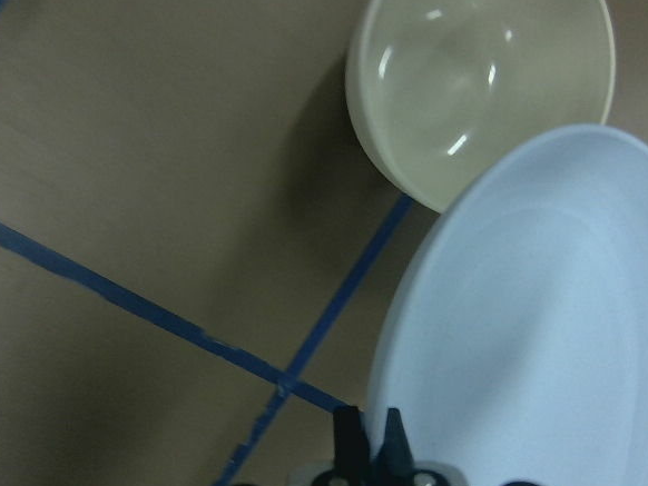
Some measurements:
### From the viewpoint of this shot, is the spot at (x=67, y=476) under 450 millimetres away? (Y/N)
Y

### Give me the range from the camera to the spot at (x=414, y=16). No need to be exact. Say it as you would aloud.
Two hundred eighty-nine millimetres

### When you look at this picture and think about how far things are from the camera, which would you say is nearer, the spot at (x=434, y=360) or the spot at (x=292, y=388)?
The spot at (x=434, y=360)

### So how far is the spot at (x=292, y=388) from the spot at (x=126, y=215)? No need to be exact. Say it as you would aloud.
One hundred forty-four millimetres

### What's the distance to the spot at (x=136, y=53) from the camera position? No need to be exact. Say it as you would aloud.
Two hundred sixty-two millimetres

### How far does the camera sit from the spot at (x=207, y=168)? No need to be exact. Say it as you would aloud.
Two hundred eighty-three millimetres

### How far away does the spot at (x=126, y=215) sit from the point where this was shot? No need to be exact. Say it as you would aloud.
Two hundred seventy-two millimetres

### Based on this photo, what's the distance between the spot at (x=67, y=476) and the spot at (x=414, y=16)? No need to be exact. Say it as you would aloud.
Three hundred twenty millimetres

